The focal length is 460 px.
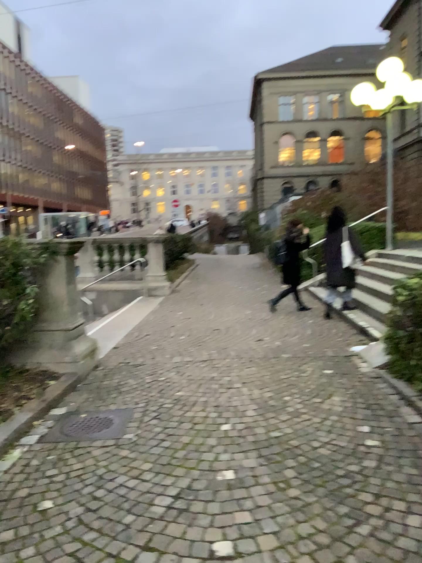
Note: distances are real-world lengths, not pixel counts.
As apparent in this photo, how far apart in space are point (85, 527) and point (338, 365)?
3213mm

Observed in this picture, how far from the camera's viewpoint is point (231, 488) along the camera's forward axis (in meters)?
2.59

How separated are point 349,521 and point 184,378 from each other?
2484 millimetres

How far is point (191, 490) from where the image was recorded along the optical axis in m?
2.59

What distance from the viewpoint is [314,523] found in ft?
7.26

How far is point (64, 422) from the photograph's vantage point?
3.62 metres

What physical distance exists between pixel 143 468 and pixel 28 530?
2.48ft

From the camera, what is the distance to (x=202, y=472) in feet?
9.12

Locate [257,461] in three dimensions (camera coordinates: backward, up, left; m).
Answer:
(-2.87, -1.17, -0.29)

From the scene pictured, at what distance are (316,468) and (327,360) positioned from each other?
2.33 metres

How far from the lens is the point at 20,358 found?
4.76m

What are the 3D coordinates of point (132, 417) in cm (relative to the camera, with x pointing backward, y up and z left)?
(-364, -113, 62)

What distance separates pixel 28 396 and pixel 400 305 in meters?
3.62

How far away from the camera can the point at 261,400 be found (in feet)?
12.9

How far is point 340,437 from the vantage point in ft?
10.3

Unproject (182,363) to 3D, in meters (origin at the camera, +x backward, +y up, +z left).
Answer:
(-4.98, -0.95, 0.30)

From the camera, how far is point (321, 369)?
468cm
